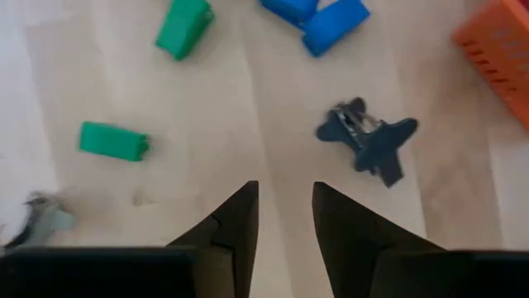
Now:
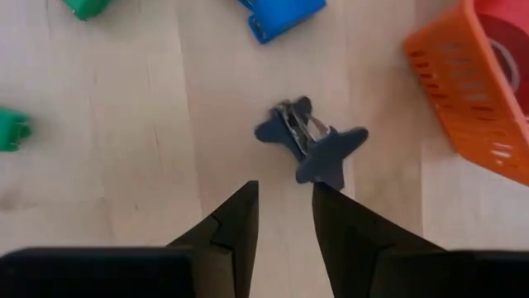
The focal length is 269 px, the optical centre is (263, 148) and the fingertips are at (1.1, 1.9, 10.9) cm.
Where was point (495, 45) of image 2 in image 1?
out of view
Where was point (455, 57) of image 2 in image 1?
[508, 41]
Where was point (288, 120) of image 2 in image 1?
[344, 119]
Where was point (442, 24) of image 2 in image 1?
[486, 13]
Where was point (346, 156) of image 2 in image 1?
[400, 145]
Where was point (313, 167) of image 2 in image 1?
[369, 156]
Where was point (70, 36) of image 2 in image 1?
[170, 72]
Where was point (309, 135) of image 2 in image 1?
[363, 130]
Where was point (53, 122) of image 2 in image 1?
[163, 138]
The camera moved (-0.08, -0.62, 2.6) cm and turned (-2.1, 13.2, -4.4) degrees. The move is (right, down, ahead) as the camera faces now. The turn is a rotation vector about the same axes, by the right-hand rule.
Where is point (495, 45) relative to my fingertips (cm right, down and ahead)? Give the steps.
In image 1: out of view, so can't triangulate
Depth by eye ≈ 11.2 cm
Right of the camera ≈ 9.8 cm
Down from the camera ≈ -4.4 cm
Offset = (right, down, depth) − fingertips = (9.8, -4.4, 11.2) − (1.1, 1.9, 10.9) = (8.7, -6.3, 0.3) cm
Is that point where the fingertips would close? no
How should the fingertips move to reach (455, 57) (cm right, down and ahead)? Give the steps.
In image 1: (508, 41)
Lens distortion: small
Corrected for the turn = (508, 41) rotated by (2.1, -13.2, 4.4) degrees = (421, 62)
Parallax in x = 421 − 455 = -34 px
Pixels from centre = 421 − 263 = 158 px
Depth = (focal length × move right − pixels from centre × move ahead) ÷ parallax = (269 × (-0.08) − 158 × 2.6) ÷ (-34) = (-21.52 − 410.8) ÷ (-34) = -432.32 ÷ (-34) = 12.7 cm
Right of the camera ≈ 9.2 cm
Down from the camera ≈ -4.4 cm
Offset = (right, down, depth) − fingertips = (9.2, -4.4, 12.7) − (1.1, 1.9, 10.9) = (8.1, -6.3, 1.8) cm
Is that point where the fingertips would close? no
